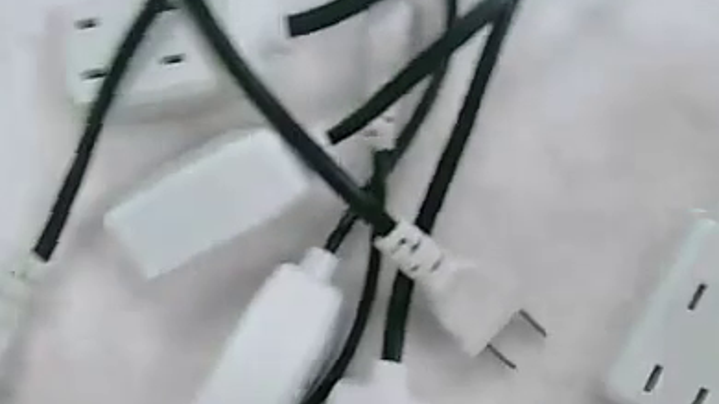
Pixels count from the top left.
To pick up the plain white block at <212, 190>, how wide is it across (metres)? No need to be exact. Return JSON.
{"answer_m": 0.02}
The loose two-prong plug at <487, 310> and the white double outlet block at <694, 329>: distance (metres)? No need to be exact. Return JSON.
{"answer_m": 0.05}
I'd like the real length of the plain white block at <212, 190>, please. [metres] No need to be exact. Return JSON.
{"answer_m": 0.04}
